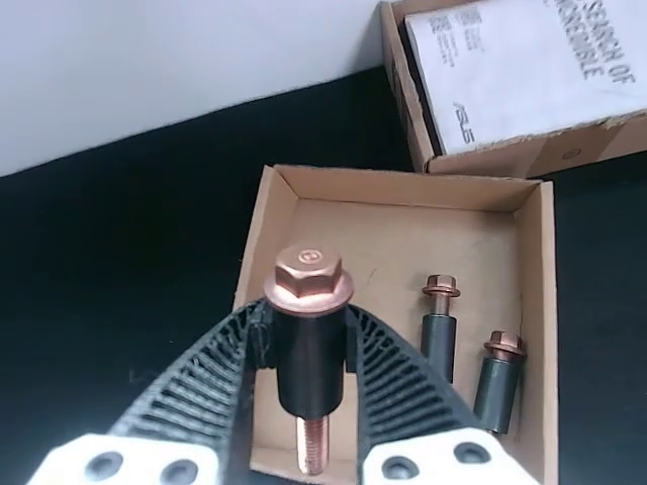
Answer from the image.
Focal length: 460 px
The open cardboard box @ (389, 216) — depth?
27.5 cm
Give me the depth of the point at (65, 132).
32.8 cm
Pick the farther one: the point at (377, 194) or the point at (239, 190).
The point at (239, 190)
